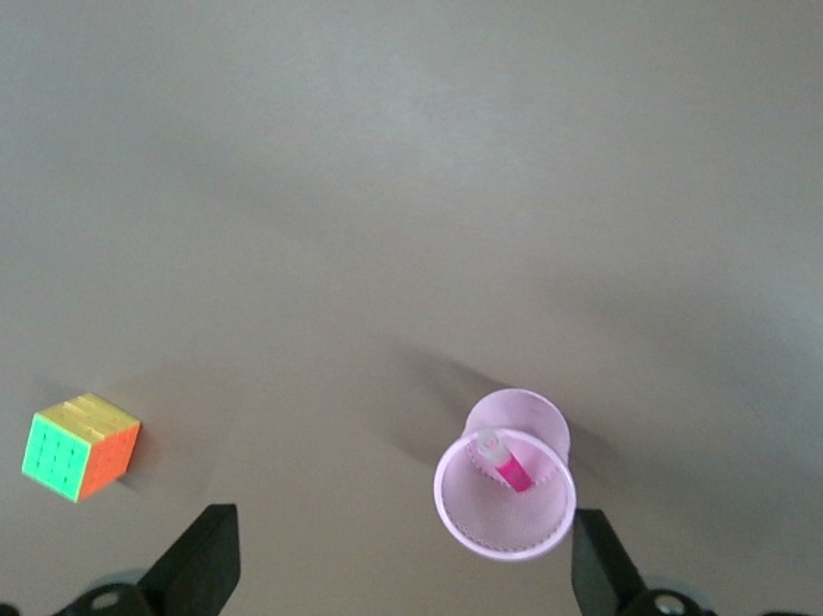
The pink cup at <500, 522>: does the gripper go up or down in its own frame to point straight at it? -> Shift down.
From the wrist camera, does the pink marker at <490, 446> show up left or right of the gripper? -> That's right.
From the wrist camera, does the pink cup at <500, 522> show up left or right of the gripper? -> That's right.
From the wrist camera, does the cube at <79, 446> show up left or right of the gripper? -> That's left.
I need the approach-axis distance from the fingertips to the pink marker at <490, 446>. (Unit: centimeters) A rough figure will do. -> Estimated 17 centimeters.
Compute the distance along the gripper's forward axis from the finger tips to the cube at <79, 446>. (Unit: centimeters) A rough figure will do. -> 30 centimeters.
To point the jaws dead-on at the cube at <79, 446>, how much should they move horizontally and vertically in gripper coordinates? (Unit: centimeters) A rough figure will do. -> It's 29 centimeters left and 6 centimeters down in the gripper's frame.
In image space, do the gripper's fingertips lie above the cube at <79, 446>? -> No.
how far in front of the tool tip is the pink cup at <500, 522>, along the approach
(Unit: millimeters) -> Roughly 231 millimeters ahead of the tips.
